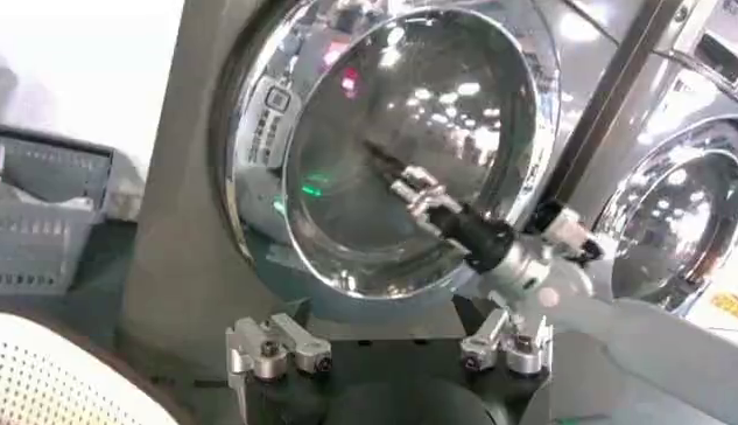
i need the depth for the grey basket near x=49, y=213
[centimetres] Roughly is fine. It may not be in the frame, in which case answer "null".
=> The camera sees the grey basket near x=49, y=213 at a depth of 67 cm.
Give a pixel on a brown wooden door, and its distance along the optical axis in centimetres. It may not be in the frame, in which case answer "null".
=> null
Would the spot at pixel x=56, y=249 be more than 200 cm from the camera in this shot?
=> no
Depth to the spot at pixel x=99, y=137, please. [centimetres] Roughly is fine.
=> The spot at pixel x=99, y=137 lies at roughly 101 cm from the camera.
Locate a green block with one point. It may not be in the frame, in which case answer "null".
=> null
